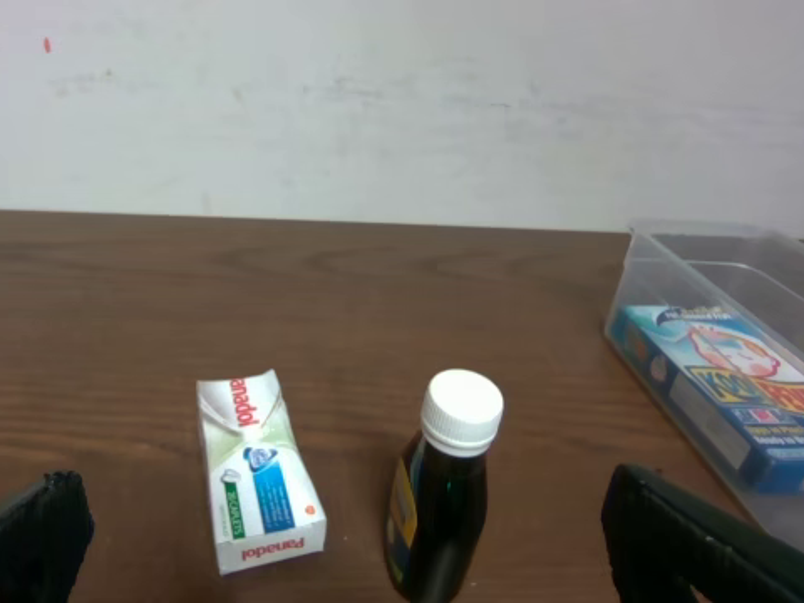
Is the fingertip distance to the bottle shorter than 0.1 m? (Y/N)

N

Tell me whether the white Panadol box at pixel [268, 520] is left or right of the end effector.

Left

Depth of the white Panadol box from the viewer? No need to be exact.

0.25 m

